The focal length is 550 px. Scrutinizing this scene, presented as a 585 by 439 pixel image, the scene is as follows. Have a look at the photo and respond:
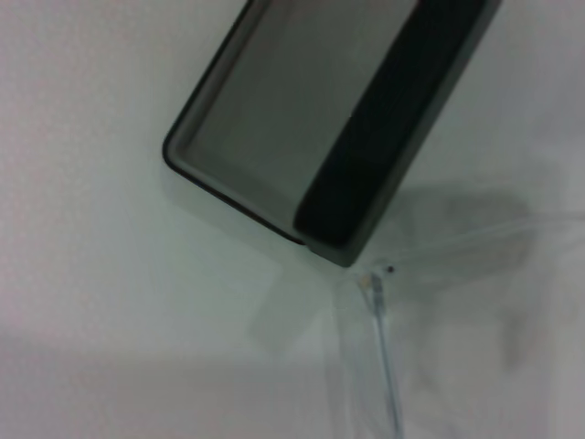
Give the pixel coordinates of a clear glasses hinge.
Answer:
[377, 279]

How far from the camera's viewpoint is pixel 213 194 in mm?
223

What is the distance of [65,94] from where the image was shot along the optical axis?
218mm

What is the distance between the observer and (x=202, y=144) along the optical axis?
0.736 ft

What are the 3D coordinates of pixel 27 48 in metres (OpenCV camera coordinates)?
(-0.105, -0.067, 0.217)

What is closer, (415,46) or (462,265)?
(415,46)

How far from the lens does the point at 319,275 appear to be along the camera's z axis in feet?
0.744

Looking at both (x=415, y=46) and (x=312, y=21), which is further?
(x=312, y=21)

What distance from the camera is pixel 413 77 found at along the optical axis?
15.1 centimetres

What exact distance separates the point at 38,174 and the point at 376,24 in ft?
0.489

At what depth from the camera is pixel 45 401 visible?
211mm

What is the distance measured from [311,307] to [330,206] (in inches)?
3.37

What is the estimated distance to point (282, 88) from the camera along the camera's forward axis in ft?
0.751

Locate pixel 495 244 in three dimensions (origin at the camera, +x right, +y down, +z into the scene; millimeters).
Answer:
(82, 10, 233)

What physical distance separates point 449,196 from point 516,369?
3.06 inches

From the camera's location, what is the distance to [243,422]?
22.0 centimetres

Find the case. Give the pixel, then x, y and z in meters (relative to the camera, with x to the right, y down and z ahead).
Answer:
(292,111), at (-0.002, -0.046, 0.229)

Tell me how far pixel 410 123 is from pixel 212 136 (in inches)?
3.92

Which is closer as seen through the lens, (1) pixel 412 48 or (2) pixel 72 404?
(1) pixel 412 48
